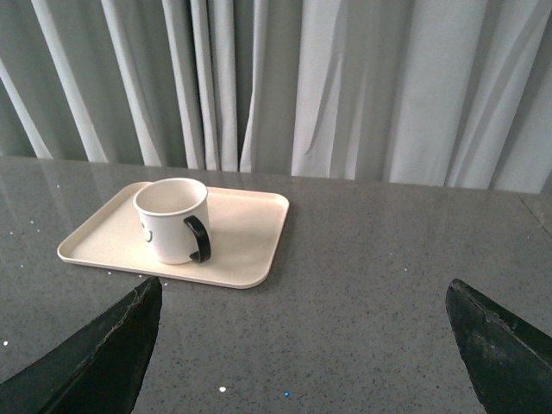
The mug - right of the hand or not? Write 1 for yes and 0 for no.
0
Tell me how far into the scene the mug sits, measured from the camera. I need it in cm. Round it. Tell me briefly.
I'd say 42 cm.
